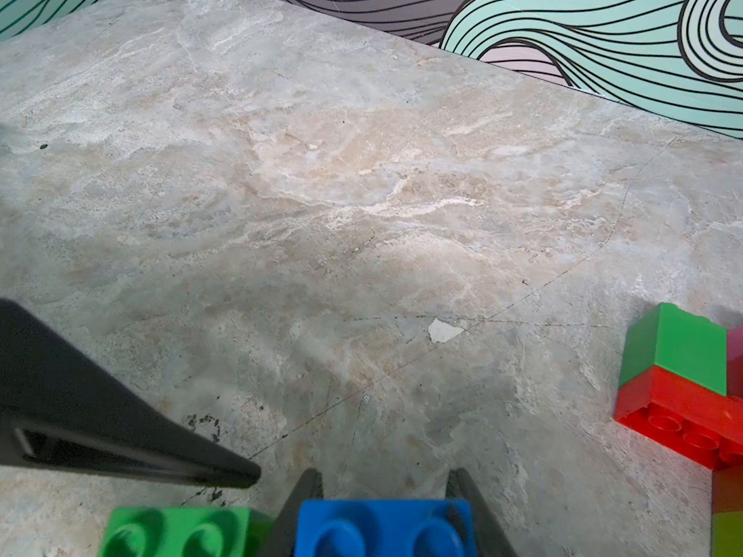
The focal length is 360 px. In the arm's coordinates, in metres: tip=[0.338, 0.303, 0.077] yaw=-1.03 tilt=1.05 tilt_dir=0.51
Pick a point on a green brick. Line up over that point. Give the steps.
Green brick: pixel (676, 340)
Spot straight below the gripper: (370, 511)
Offset right in the image ≈ 0.153 m
Offset up in the image ≈ 0.069 m
Image right, in the arm's axes = (cos(yaw), sin(yaw)) = (cos(-1.03), sin(-1.03)) = (0.515, -0.857)
Image up, in the arm's axes = (-sin(yaw), cos(yaw)) = (0.857, 0.515)
Move = offset right × image right + offset up × image up = 0.153 × (0.515, -0.857) + 0.069 × (0.857, 0.515) = (0.138, -0.096) m
Target = tip + move = (0.338, 0.303) + (0.138, -0.096) = (0.476, 0.207) m
Distance to move = √(0.138² + (-0.096)²) = 0.168 m
Lined up already (within 0.02 m)? 0.168 ≥ 0.02, so no
